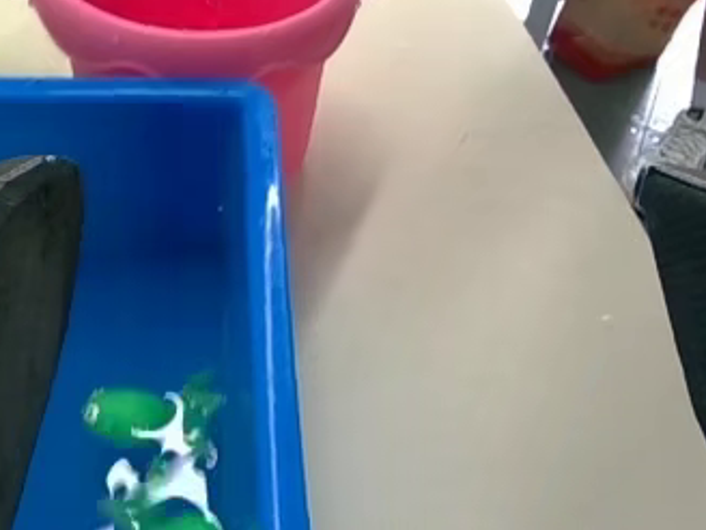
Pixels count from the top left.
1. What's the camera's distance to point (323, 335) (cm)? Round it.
Estimated at 30 centimetres.
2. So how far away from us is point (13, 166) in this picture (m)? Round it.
Estimated at 0.08 metres.
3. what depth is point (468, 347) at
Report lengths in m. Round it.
Roughly 0.31 metres.
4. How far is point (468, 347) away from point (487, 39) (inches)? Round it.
Estimated: 9 inches.
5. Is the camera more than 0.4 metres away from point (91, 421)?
no
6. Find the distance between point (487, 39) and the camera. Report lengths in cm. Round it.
Roughly 47 centimetres.
